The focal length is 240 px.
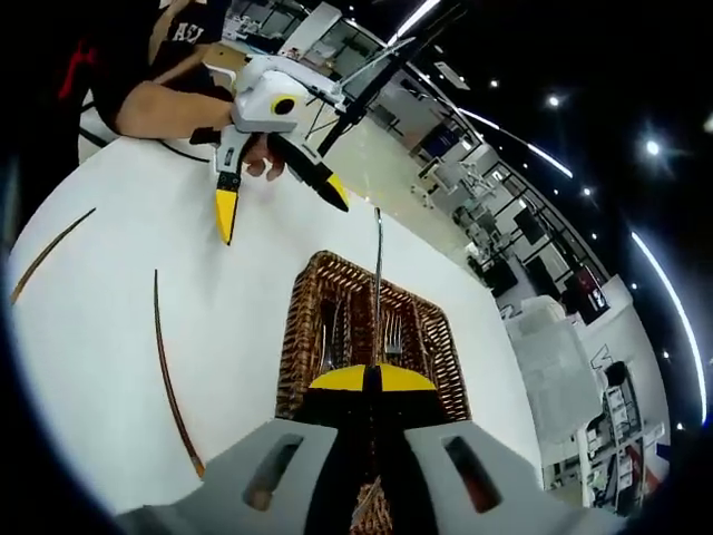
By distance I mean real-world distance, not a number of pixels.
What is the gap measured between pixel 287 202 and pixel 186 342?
27.7cm

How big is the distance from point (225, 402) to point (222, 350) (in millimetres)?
50

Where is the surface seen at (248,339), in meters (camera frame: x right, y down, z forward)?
(-0.118, 0.078, 0.200)

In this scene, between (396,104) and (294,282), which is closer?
(294,282)

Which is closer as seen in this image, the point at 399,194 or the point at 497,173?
the point at 399,194

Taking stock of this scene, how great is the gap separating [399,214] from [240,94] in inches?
117.00

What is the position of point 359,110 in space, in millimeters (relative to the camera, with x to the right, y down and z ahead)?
(-30, -447, 610)

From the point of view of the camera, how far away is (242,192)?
30.9 centimetres

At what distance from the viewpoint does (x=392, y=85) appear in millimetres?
4647

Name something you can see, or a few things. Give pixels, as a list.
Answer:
- tray (292, 334)

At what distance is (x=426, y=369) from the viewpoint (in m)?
0.269

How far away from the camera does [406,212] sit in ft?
10.739

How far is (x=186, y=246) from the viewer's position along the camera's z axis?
20.2cm

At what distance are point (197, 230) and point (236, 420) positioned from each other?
210 mm

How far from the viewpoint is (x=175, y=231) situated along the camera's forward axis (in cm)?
19.9

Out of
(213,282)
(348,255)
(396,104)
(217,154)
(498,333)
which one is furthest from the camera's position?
(396,104)

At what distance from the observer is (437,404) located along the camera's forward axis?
70mm

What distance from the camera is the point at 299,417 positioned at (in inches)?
2.44
